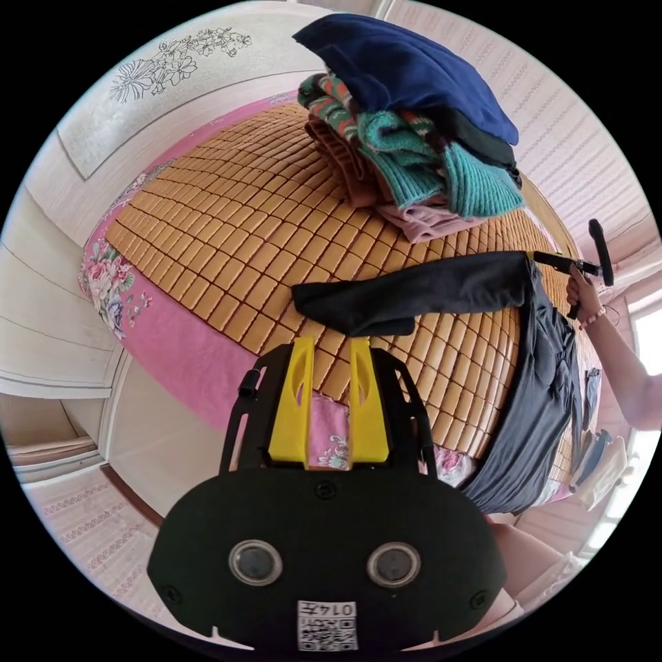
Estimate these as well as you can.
Where in the image do you see the black long sleeve, and how far from the camera (in m)?
Answer: <442, 293>, 0.225 meters
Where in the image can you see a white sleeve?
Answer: I can't find the white sleeve in this picture.
Estimate the camera's range to the bamboo mat at pixel <227, 227>. Tell me briefly.
Answer: Approximately 0.207 meters.
The spot at pixel <319, 276> is how far from the camera? Tell me briefly.
Answer: It's about 0.211 meters away.
What's the distance to the spot at pixel <256, 325> from the camera position? Tell me briefly.
Answer: That's 0.191 meters.
